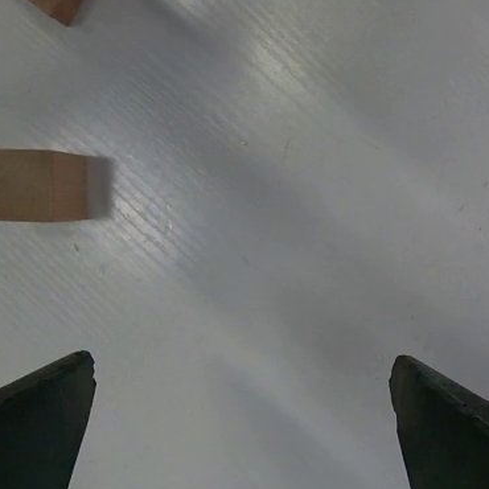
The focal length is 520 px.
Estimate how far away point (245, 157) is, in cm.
22.8
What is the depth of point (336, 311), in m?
0.234
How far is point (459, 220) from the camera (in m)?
0.218
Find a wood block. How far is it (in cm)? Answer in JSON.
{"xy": [38, 185], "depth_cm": 21.6}
